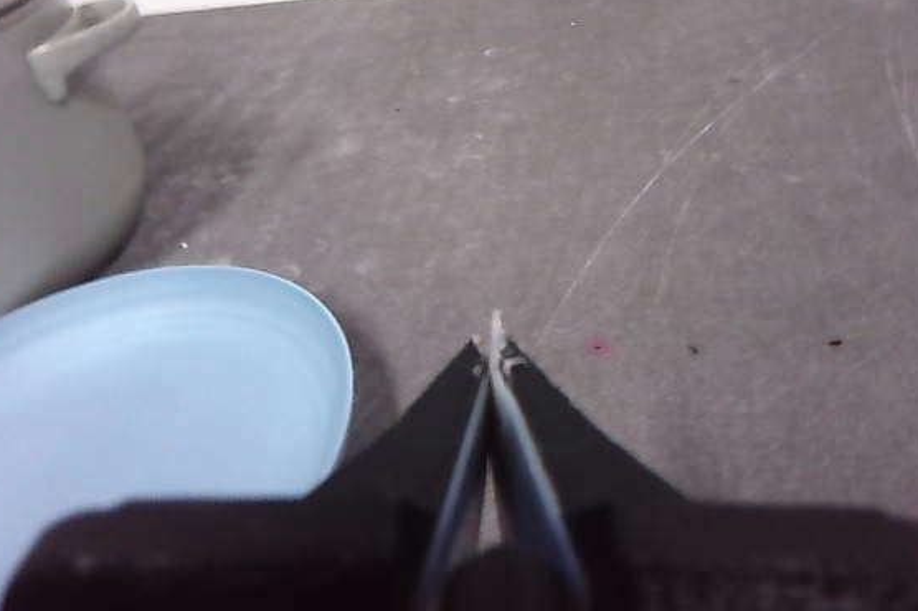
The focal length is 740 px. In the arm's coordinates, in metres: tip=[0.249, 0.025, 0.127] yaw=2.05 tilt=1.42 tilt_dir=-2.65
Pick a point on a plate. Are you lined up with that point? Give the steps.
Plate: pixel (131, 413)
Where the gripper would land, going straight down: below the picture
Offset right in the picture ≈ -0.156 m
Offset up in the picture ≈ 0.115 m
Picture right, in the arm's axes = (cos(yaw), sin(yaw)) = (cos(2.05), sin(2.05)) = (-0.461, 0.887)
Picture up, in the arm's axes = (-sin(yaw), cos(yaw)) = (-0.887, -0.461)
Move = offset right × picture right + offset up × picture up = -0.156 × (-0.461, 0.887) + 0.115 × (-0.887, -0.461) = (-0.030, -0.191) m
New position = tip + move = (0.249, 0.025) + (-0.030, -0.191) = (0.219, -0.166) m
Distance to move = √((-0.030)² + (-0.191)²) = 0.193 m
Lined up (within 0.02 m)? 0.193 ≥ 0.02, so no
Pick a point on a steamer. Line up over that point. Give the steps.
Steamer: pixel (25, 132)
Where the gripper would land, going straight down: below the picture
Offset right in the picture ≈ -0.207 m
Offset up in the picture ≈ 0.200 m
Picture right, in the arm's axes = (cos(yaw), sin(yaw)) = (cos(2.05), sin(2.05)) = (-0.461, 0.887)
Picture up, in the arm's axes = (-sin(yaw), cos(yaw)) = (-0.887, -0.461)
Move = offset right × picture right + offset up × picture up = -0.207 × (-0.461, 0.887) + 0.200 × (-0.887, -0.461) = (-0.082, -0.276) m
New position = tip + move = (0.249, 0.025) + (-0.082, -0.276) = (0.167, -0.251) m
Distance to move = √((-0.082)² + (-0.276)²) = 0.288 m
Lined up before moving (within 0.02 m)? 0.288 ≥ 0.02, so no
